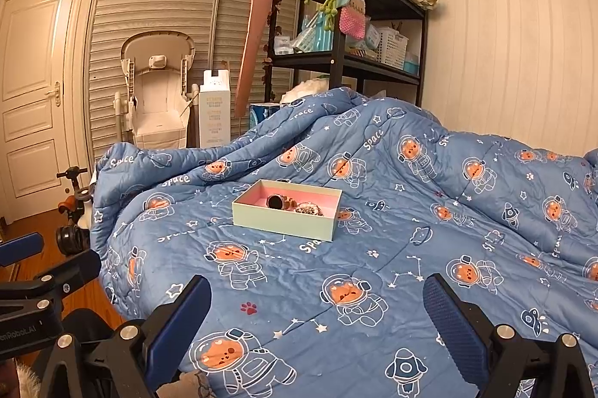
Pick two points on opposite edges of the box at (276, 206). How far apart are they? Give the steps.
Real size ≈ 22.3 cm
Edge pixels: (233, 201), (336, 215)
Size in pixels = √((336 - 233)² + (215 - 201)²) = 104 px
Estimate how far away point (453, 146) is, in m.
0.661
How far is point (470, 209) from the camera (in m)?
0.606
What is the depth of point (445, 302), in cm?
9.0
